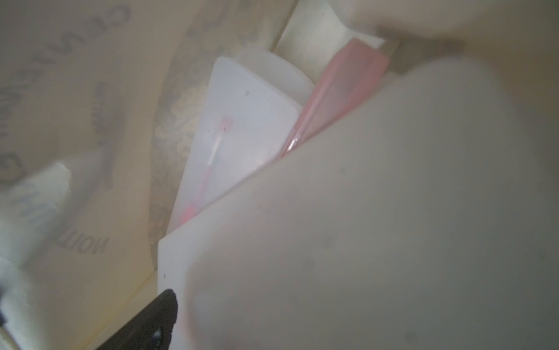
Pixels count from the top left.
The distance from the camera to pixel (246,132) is 11.8 cm.
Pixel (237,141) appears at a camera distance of 12.2 cm.
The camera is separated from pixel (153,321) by 7.5 cm.
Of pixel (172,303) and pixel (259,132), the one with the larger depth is pixel (259,132).
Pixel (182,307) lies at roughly 12.1 cm from the camera.
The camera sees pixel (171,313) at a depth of 8.8 cm.
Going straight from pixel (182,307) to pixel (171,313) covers 3.8 cm.
